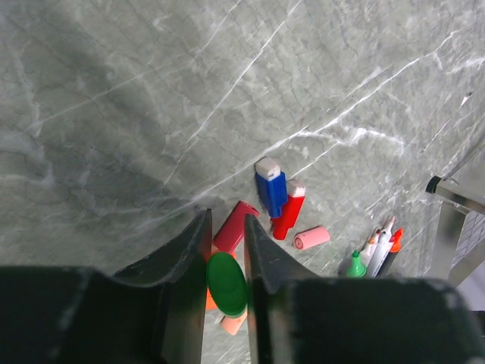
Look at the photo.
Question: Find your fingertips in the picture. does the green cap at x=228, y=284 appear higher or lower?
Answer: lower

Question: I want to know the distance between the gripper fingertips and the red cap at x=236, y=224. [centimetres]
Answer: 2.3cm

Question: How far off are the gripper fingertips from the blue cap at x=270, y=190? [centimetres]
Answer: 3.2cm

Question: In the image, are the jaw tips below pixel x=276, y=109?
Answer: yes

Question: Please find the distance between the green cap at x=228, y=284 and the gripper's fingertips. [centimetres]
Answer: 3.7cm

